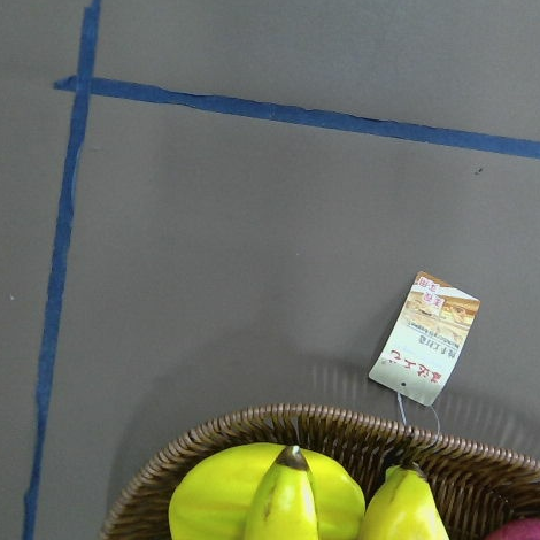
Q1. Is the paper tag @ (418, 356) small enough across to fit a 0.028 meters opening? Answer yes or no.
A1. no

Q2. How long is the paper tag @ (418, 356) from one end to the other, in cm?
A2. 7.2 centimeters.

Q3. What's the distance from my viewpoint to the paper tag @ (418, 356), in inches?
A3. It's roughly 12.4 inches from the lens.

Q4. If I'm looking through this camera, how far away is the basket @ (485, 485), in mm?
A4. Its depth is about 314 millimeters.

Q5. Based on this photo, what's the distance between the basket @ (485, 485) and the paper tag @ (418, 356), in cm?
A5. approx 8.5 centimeters

